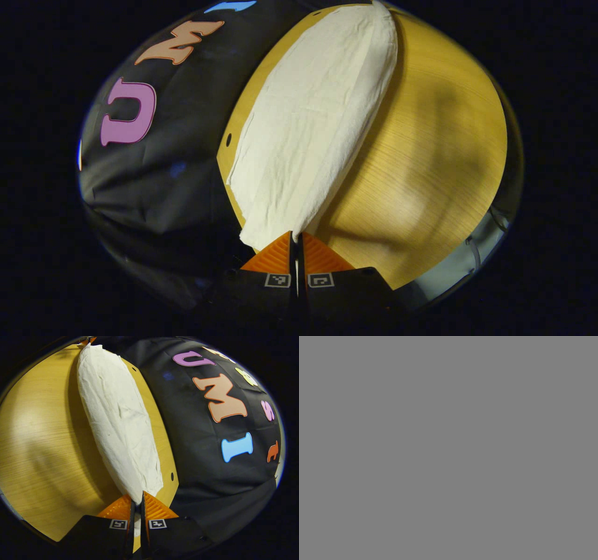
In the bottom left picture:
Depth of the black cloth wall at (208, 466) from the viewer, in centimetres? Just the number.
57
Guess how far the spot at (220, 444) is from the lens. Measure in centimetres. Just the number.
51
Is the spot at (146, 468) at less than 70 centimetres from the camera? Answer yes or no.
Yes.
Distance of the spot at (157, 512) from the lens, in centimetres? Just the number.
8
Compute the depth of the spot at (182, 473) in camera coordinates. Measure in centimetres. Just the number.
70
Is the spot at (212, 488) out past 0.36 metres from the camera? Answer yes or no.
Yes.
